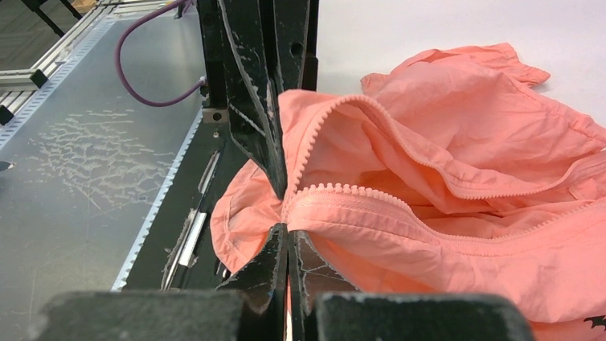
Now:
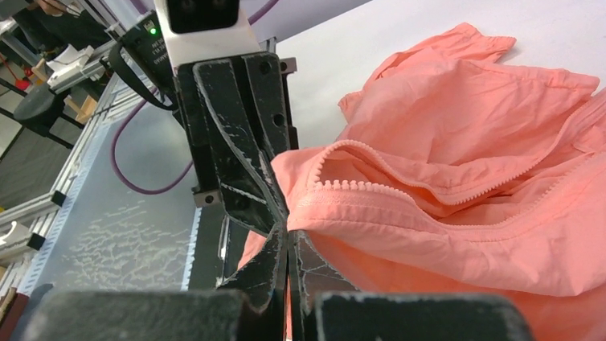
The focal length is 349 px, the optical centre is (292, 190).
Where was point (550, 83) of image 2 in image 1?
[574, 125]
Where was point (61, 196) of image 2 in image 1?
[42, 77]
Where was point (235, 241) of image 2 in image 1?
[220, 179]
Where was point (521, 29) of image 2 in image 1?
[557, 68]
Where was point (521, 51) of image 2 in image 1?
[550, 88]
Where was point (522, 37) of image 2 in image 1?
[556, 76]
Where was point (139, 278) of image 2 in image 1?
[109, 186]
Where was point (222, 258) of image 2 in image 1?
[201, 192]
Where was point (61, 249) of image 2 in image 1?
[29, 132]
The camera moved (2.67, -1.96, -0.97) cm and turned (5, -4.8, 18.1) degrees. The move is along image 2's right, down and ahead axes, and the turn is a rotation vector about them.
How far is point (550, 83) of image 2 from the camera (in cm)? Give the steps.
Same point in image 1: (574, 125)
Lens distortion: small
Without the rotation = (574, 125) rotated by (-5, 4.8, -18.1) degrees = (586, 60)
Disparity in x = 586 - 550 = 36 px
Pixels from centre = 586 - 292 = 294 px
Depth = (focal length * move right - pixels from centre * move ahead) / disparity = (349 * 2.67 - 294 * (-0.97)) / 36 = (931.83 - (-285.18)) / 36 = 1217.01 / 36 = 33.8 cm
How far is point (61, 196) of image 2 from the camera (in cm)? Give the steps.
Same point in image 1: (42, 77)
Lens distortion: small
Without the rotation = (42, 77) rotated by (-5, 4.8, -18.1) degrees = (70, 187)
Disparity in x = 70 - 61 = 9 px, too small to triangulate
Depth: about 74.2 cm
